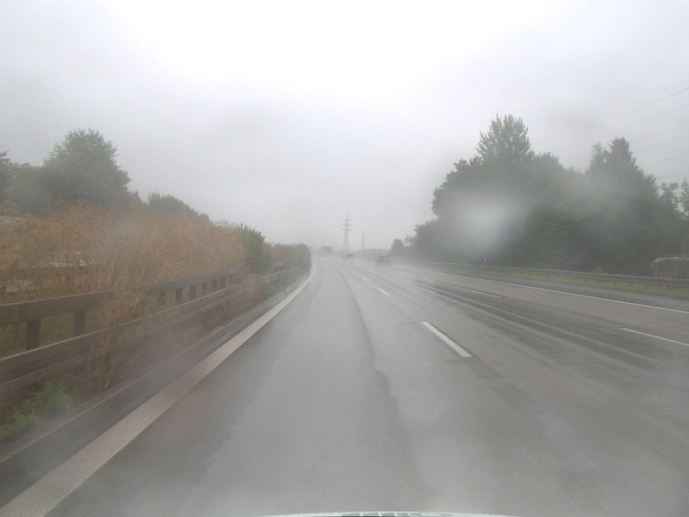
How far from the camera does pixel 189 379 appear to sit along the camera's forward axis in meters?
8.48

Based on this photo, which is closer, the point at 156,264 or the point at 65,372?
the point at 65,372

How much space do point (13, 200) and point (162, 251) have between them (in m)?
5.44

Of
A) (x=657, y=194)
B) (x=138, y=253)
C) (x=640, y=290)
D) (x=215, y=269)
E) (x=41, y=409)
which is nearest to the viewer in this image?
(x=41, y=409)

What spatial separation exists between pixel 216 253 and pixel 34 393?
10187 mm

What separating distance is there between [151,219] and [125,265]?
4.62 feet

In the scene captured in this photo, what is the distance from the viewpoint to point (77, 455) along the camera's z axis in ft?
17.7

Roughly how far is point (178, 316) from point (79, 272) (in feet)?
10.7

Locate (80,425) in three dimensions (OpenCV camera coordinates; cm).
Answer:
(-229, 138, 609)

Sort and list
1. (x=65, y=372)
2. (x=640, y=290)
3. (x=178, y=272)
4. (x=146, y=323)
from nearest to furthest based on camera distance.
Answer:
1. (x=65, y=372)
2. (x=146, y=323)
3. (x=178, y=272)
4. (x=640, y=290)

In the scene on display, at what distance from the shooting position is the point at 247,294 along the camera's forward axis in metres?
16.1

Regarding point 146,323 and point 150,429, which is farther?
point 146,323

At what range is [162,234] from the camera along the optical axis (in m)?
12.6

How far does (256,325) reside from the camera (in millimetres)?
15223

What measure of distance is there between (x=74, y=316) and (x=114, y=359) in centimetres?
221

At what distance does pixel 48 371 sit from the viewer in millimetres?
6586

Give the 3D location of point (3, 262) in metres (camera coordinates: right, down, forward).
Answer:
(-3.13, 0.03, 6.46)

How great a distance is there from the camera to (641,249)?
185ft

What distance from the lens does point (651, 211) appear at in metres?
57.0

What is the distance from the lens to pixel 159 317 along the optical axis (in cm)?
797

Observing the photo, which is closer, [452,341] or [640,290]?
[452,341]

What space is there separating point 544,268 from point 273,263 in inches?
1671

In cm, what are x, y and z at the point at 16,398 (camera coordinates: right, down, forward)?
(-306, 124, 656)
